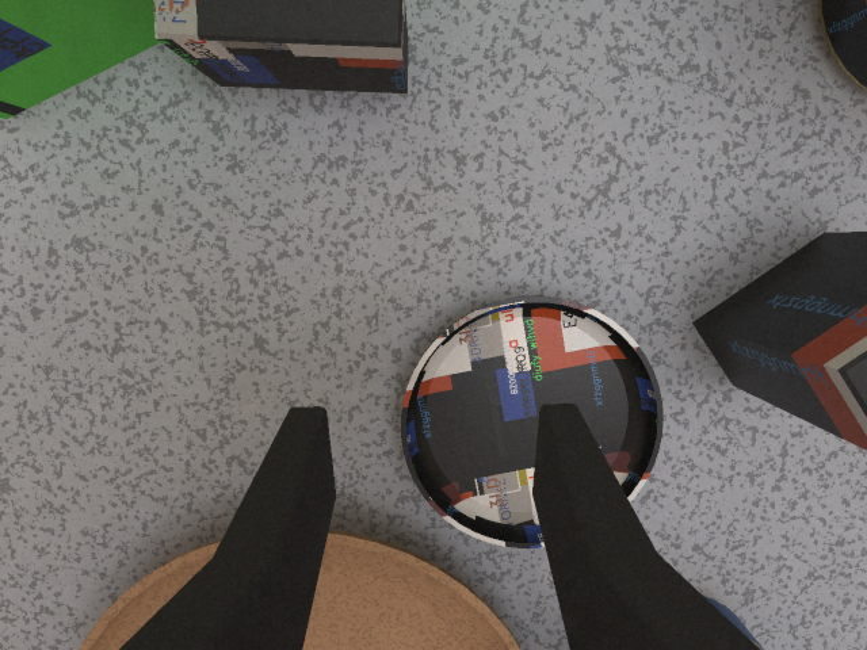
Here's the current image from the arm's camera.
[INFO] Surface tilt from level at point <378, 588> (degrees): 0°
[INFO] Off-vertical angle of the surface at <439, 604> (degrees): 65°
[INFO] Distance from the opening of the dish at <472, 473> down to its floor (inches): 0.4 inches
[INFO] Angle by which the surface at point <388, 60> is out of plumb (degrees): 0°
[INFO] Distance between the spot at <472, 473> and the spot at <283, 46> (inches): 5.1 inches
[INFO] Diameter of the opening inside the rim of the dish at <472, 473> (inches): 2.9 inches
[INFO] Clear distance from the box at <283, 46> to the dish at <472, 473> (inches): 2.5 inches
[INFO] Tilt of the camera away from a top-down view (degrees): 9°
